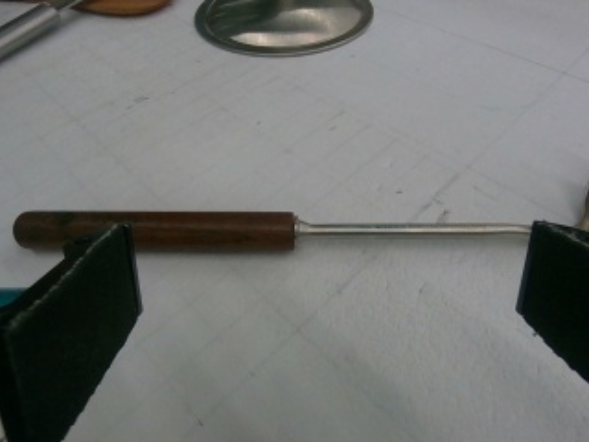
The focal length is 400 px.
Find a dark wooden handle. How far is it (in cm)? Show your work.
Location: (157, 229)
Endpoints: (13, 232), (293, 232)
Apparent size = 293 - 13 = 280 px
Real size ~ 12.2 cm
Distance = focal length * real size / apparent size = 400 * 12.2 / 280 = 17.4 cm
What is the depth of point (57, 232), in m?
0.174
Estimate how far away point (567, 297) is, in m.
0.078
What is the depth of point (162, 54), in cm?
29.8
